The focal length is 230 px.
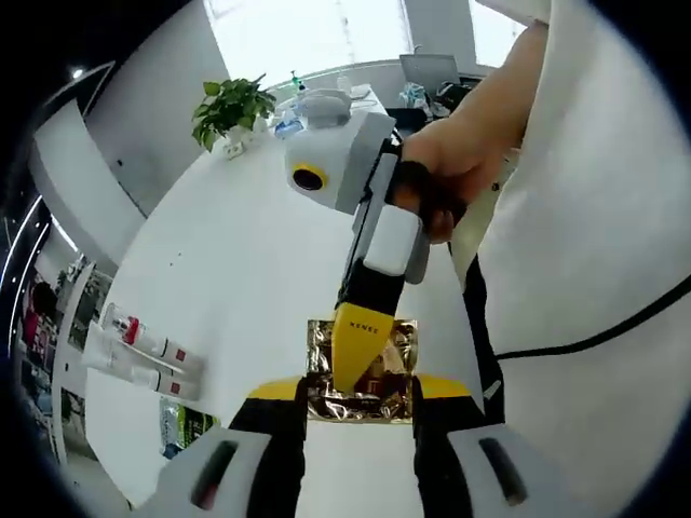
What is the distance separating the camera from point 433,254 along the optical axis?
30.4cm

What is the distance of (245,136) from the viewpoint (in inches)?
28.36

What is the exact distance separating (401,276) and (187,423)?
0.370m

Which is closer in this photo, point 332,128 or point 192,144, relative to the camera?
point 332,128

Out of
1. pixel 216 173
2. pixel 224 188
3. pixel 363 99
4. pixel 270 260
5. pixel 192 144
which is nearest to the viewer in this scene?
pixel 270 260

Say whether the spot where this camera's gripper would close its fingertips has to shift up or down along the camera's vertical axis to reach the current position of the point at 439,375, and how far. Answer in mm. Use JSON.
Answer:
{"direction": "down", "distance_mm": 59}

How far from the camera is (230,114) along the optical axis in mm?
627

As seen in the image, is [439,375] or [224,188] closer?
[439,375]

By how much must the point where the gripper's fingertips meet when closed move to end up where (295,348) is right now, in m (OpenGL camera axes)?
(-0.073, -0.043, -0.143)

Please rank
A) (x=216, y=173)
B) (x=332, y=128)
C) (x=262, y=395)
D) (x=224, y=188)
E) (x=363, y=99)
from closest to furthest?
(x=262, y=395) < (x=332, y=128) < (x=224, y=188) < (x=216, y=173) < (x=363, y=99)

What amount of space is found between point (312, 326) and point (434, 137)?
0.136 metres

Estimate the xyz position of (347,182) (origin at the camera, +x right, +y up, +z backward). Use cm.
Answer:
(-0.6, 6.0, -14.3)

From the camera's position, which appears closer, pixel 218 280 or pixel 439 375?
pixel 439 375

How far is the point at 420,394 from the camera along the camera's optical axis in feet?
0.294

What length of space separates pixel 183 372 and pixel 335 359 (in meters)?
0.277

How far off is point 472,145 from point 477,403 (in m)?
0.240

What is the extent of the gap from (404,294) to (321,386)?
0.618 ft

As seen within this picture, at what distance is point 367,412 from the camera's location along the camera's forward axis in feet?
0.368

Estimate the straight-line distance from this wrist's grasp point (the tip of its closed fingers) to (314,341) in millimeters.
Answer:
24

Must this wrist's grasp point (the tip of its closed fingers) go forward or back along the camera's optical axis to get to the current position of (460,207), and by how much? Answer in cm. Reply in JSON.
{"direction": "forward", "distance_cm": 2.9}

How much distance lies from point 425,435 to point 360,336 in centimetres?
5.6

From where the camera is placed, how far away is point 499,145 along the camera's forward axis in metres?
0.123

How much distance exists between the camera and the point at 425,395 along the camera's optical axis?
0.086 meters

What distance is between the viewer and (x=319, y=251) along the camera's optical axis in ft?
1.148

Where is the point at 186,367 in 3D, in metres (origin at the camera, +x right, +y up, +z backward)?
(-0.237, -0.131, -0.234)

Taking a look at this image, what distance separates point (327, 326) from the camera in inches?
4.98

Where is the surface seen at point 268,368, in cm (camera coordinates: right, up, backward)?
(-11.1, -12.0, -25.7)
